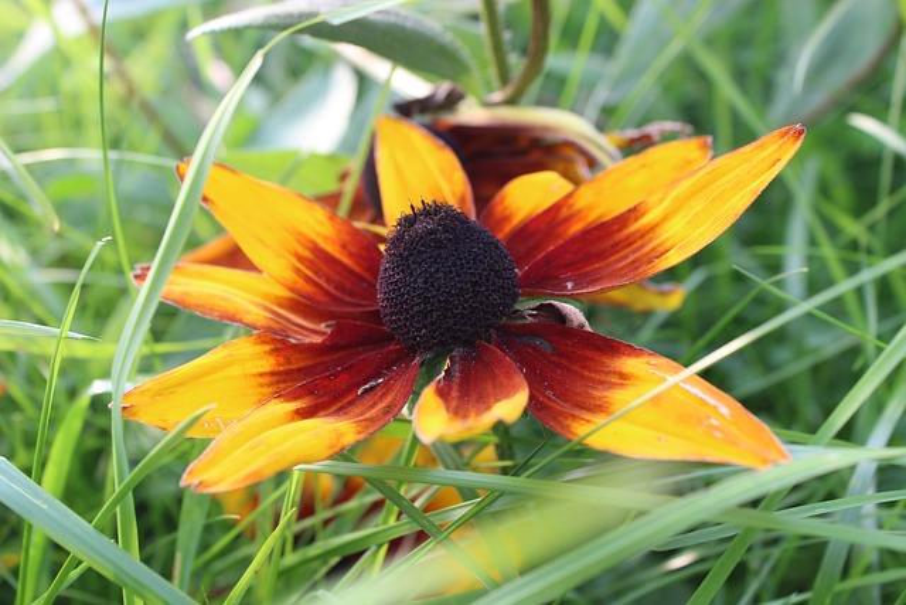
**Question:** Distance of the flower disc from the lens? Reply in plain English.
**Answer:** In this image, the depth of the flower disc is roughly 0.211 meters.

**Question:** From the camera, how far is the petal with red base @ column 617, row 384? Reply in plain English.
**Answer:** In camera coordinates, the petal with red base @ column 617, row 384 has a depth of 0.194 meters.

**Question:** Assess if the flower @ column 452, row 311 is at a larger distance from the camera than the point at column 412, row 172.
**Answer:** no

**Question:** How far away does the point at column 581, row 278 sit from the point where this was shot? Reply in plain English.
**Answer:** Looking through the camera, the point at column 581, row 278 is about 0.217 meters away.

**Question:** Determine whether the point at column 234, row 352 is located at a distance greater than 0.5 meters from the camera.
**Answer:** no

**Question:** Along the viewing direction, how far away is the point at column 561, row 367? Reply in plain English.
**Answer:** The point at column 561, row 367 sits 0.203 meters from the camera.

**Question:** The petal with red base @ column 617, row 384 and the flower @ column 452, row 311: distance? Reply in plain English.
**Answer:** Going straight from the petal with red base @ column 617, row 384 to the flower @ column 452, row 311 covers 0.028 meters.

